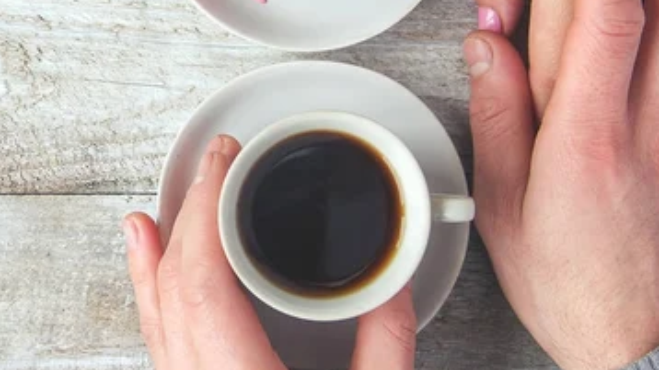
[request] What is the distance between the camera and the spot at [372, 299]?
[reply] 25.3 in
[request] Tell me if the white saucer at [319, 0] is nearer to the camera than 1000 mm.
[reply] Yes
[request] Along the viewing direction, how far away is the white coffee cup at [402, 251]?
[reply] 25.4 in
